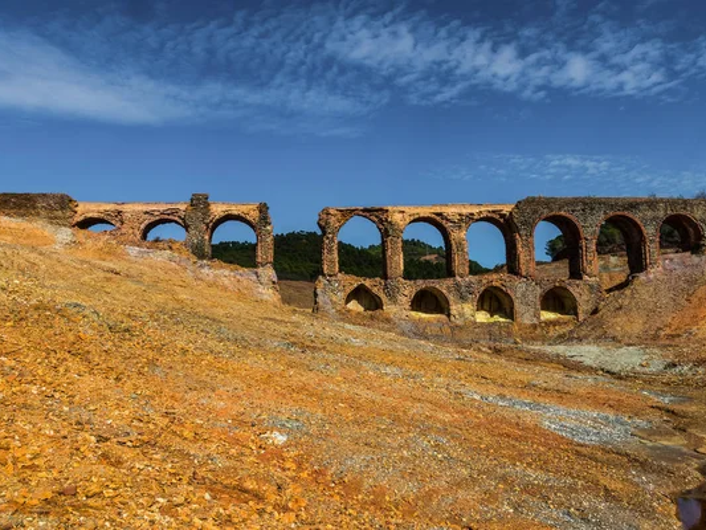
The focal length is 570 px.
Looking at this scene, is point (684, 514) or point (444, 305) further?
point (444, 305)

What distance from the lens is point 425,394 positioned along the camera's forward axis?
36.9 feet

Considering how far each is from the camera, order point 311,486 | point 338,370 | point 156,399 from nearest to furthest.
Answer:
1. point 311,486
2. point 156,399
3. point 338,370

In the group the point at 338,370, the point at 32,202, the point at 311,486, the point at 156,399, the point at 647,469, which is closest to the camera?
the point at 311,486

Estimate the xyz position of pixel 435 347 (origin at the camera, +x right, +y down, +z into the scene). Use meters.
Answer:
(2.55, 2.58, 17.88)

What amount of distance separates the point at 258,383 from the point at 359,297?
1999cm

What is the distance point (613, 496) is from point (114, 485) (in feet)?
20.9

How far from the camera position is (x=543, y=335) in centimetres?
2822

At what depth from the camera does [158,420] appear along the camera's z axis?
6812 mm

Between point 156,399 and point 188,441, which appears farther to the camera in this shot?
point 156,399

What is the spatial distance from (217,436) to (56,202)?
2352cm

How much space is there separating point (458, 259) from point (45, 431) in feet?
83.7

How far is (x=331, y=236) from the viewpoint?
2889 cm

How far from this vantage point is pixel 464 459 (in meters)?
8.05

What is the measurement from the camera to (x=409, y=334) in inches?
1037

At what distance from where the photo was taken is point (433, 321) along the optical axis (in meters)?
28.1

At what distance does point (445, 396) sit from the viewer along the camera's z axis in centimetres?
1134

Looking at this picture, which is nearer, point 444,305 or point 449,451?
point 449,451

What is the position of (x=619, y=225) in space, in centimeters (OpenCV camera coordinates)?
(1492, -219, 3244)

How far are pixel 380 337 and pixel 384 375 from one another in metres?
5.67

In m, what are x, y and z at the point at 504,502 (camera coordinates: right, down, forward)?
(1.81, 2.86, 6.91)

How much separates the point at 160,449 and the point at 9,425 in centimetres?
144

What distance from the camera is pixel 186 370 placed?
940 centimetres
